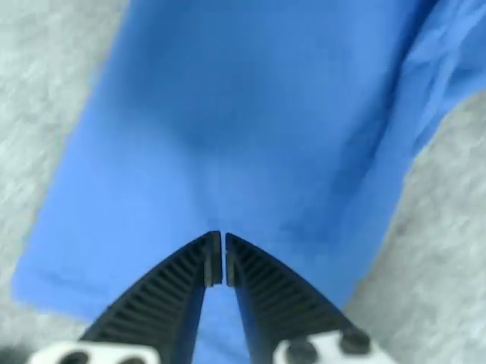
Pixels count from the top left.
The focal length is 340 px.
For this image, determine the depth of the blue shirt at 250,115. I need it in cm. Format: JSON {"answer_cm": 15.6}
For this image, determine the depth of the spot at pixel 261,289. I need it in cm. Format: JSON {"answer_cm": 9.9}
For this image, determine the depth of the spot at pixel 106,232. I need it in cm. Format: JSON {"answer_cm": 17.8}
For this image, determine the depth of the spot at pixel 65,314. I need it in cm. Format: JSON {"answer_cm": 19.4}
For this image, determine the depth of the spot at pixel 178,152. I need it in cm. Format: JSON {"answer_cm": 16.4}
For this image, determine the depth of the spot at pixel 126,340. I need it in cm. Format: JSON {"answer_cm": 7.9}
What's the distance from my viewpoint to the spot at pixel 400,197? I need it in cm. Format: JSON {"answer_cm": 16.5}
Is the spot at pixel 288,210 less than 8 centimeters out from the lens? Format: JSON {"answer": false}
